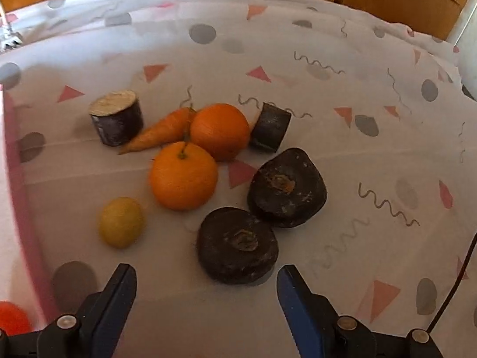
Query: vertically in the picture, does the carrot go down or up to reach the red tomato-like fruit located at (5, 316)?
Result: down
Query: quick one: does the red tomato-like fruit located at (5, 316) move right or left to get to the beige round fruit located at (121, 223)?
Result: right
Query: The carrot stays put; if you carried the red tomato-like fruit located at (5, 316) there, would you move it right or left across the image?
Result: right
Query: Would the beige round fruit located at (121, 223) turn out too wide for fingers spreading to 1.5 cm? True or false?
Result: True
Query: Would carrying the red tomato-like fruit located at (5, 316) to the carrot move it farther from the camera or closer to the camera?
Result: farther
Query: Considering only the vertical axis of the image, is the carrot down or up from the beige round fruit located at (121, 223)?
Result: up
